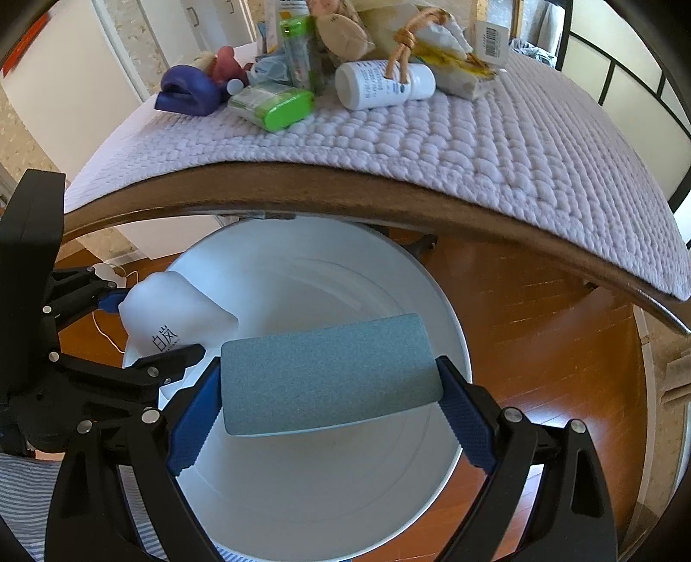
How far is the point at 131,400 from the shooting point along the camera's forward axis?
0.088m

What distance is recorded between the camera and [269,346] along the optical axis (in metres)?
0.104

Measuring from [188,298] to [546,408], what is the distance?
1.065 m

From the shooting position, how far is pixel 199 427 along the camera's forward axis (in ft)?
0.255

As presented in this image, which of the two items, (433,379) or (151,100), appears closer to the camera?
(433,379)

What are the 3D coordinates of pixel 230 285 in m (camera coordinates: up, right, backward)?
(0.004, -0.087, -0.214)

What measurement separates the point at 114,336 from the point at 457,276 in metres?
1.680

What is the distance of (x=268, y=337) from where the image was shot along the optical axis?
10.5cm

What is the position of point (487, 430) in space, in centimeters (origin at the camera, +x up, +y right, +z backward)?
(-4.2, 4.7, -6.3)

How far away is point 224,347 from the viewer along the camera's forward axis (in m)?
0.103

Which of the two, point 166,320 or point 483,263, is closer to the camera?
point 166,320

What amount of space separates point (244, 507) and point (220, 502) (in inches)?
0.84

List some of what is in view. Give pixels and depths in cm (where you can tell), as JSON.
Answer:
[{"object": "grainy rectangular sponge slab", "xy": [327, 375], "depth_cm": 9.9}, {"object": "bin", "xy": [450, 311]}, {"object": "white cylindrical bottle", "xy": [380, 84]}, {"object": "cover", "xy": [474, 142]}, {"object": "green-capped wipes pack", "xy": [272, 103]}, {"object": "pouch", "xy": [172, 311], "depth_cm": 14.6}]

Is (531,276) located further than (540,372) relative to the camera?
Yes

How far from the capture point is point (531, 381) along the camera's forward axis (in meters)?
0.700

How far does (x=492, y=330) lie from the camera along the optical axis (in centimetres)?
79.0

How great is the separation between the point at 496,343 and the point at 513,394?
0.648 feet

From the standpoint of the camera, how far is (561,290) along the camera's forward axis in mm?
786
